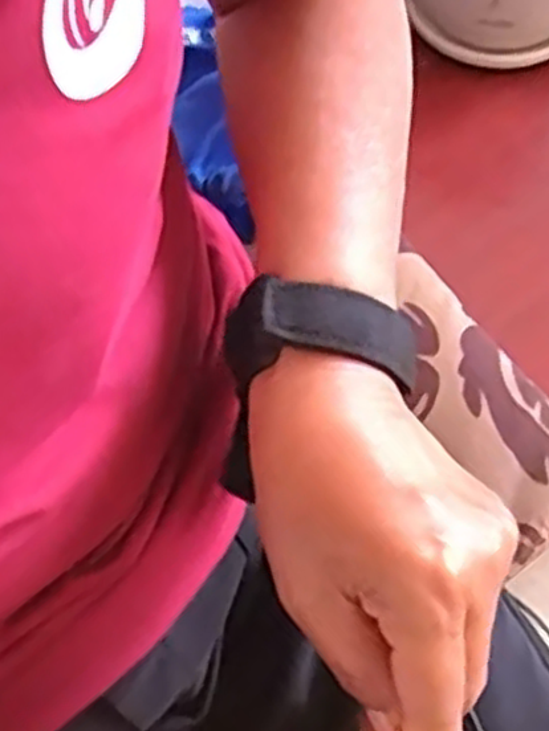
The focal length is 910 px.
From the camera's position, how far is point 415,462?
272 millimetres

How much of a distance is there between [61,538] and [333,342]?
108mm

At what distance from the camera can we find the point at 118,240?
0.221m

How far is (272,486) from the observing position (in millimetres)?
274

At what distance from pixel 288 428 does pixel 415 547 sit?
0.055 m

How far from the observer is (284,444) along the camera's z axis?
27.4 cm

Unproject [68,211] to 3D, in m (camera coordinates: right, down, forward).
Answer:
(-0.045, -0.033, 0.200)

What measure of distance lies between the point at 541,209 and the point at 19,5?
1.896ft

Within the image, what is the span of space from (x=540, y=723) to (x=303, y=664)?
119 mm

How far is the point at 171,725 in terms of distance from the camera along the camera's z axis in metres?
0.396

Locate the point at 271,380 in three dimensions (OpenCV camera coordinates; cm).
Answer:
(-0.1, 0.5, 28.4)

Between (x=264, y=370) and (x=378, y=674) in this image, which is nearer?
(x=378, y=674)

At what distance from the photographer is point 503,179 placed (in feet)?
2.304

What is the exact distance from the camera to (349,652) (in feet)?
0.867

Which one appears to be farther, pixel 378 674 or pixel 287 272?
pixel 287 272

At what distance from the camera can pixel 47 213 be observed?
19.6 cm

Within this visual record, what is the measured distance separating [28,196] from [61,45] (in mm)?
30

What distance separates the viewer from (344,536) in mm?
254

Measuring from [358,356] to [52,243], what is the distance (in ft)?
0.382

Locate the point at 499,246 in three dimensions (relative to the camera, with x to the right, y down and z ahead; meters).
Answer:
(0.173, -0.091, 0.698)
